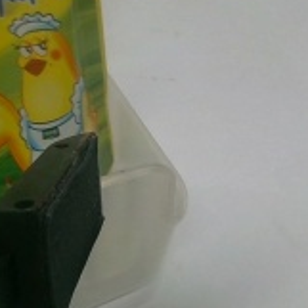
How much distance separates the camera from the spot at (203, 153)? 26 centimeters from the camera.
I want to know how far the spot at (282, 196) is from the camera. Roughly 24 centimeters.
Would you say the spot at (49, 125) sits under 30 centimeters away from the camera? Yes.
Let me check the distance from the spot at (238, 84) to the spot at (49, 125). 19 centimeters or so.
